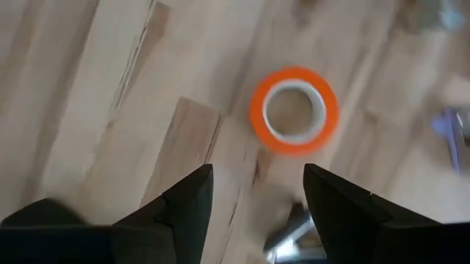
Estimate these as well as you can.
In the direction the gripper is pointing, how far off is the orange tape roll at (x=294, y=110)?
Around 89 mm forward.

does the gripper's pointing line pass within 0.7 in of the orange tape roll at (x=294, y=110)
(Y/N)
N

